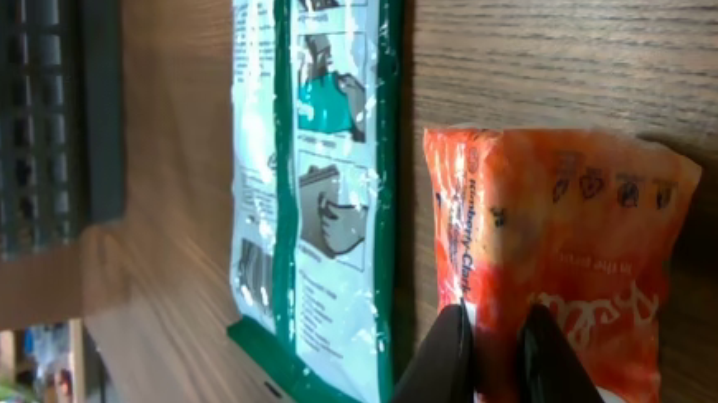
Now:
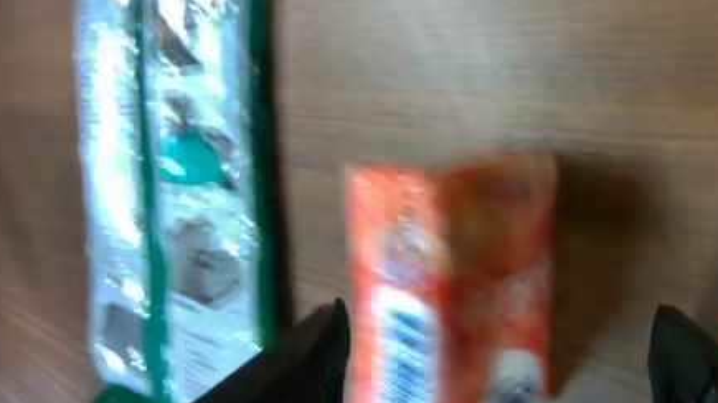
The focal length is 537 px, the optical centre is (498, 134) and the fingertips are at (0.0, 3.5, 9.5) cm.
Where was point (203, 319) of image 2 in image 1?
[325, 269]
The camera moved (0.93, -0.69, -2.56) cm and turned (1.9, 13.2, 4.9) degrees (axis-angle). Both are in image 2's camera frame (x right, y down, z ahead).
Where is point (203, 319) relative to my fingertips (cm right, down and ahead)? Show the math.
In image 1: (325, 269)
Lens distortion: small, but there's too little parallax to triangulate reliably
Depth by eye ≈ 21.4 cm
Right of the camera ≈ -11.9 cm
Down from the camera ≈ 7.5 cm
Offset = (right, down, depth) - fingertips = (-11.9, 7.5, 21.4) - (0.0, 3.5, 9.5) = (-11.9, 4.0, 11.9) cm
If I closed now, would that point be between the fingertips? no
